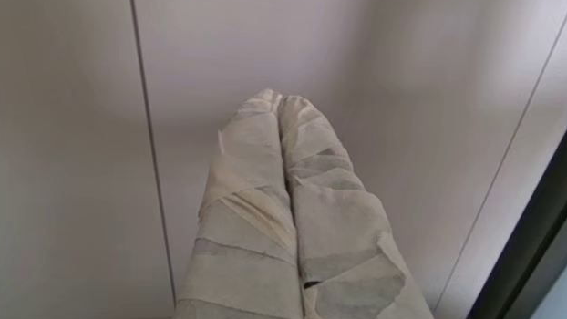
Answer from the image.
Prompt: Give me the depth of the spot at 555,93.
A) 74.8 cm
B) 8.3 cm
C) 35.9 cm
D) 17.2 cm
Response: A

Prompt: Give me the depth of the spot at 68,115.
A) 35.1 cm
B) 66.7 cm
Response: B

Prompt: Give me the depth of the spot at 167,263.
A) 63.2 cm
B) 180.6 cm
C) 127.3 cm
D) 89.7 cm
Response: D

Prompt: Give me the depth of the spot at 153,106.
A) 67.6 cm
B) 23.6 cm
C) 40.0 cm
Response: A

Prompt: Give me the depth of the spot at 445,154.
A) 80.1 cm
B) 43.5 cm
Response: A

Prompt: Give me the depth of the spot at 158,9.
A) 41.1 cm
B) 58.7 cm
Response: B

